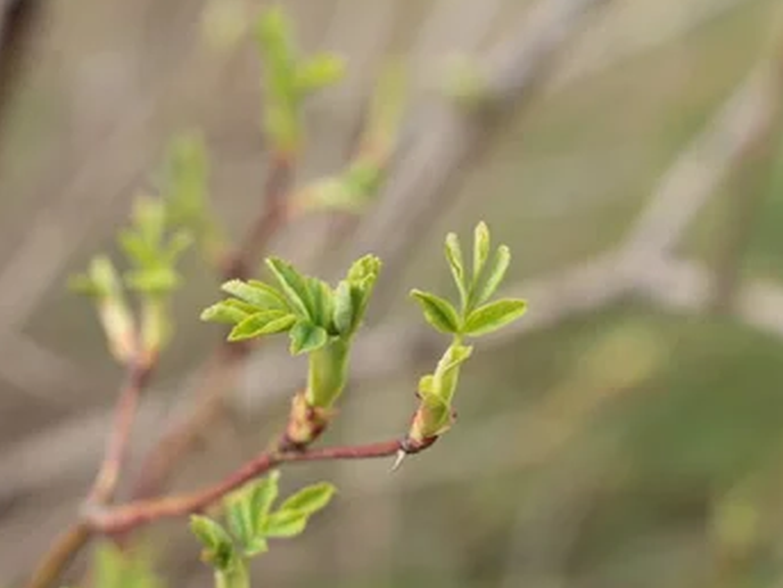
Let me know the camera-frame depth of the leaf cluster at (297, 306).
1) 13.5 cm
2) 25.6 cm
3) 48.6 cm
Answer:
2
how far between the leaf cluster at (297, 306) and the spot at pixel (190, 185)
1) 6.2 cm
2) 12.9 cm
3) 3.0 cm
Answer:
2
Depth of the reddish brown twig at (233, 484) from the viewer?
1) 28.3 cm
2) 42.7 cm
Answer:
1
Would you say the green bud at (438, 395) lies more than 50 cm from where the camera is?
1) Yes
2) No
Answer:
2
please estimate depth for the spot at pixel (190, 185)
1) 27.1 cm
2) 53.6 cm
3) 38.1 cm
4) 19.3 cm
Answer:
3
